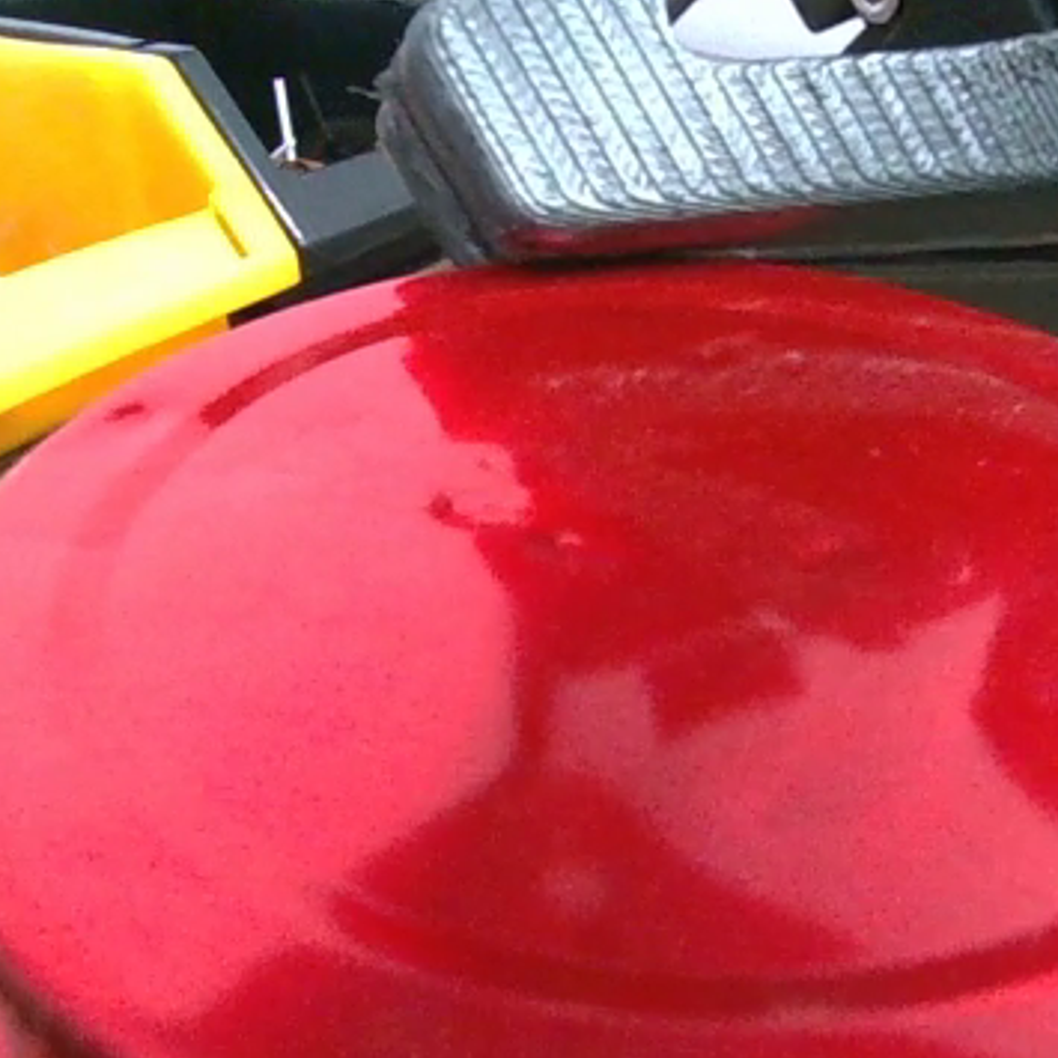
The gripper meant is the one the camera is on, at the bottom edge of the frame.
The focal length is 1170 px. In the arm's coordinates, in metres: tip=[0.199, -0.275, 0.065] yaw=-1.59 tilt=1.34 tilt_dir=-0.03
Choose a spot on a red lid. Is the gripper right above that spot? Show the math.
Red lid: pixel (597, 773)
Going straight down, the gripper lands at: (639, 1046)
Gap right in the image ≈ -0.005 m
Gap up in the image ≈ -0.019 m (measured in the arm's xy plane; from this camera angle, the point appears above the landing spot)
Image right, in the arm's axes = (cos(yaw), sin(yaw)) = (cos(-1.59), sin(-1.59)) = (-0.019, -1.000)
Image up, in the arm's axes = (-sin(yaw), cos(yaw)) = (1.000, -0.019)
Move = gap right × image right + gap up × image up = -0.005 × (-0.019, -1.000) + (-0.019) × (1.000, -0.019) = (-0.019, 0.005) m
Goal = tip + move = (0.199, -0.275) + (-0.019, 0.005) = (0.180, -0.270) m
Distance to move = √((-0.019)² + 0.005²) = 0.01965 m
Lined up (within 0.02 m)? 0.01965 < 0.02, so yes
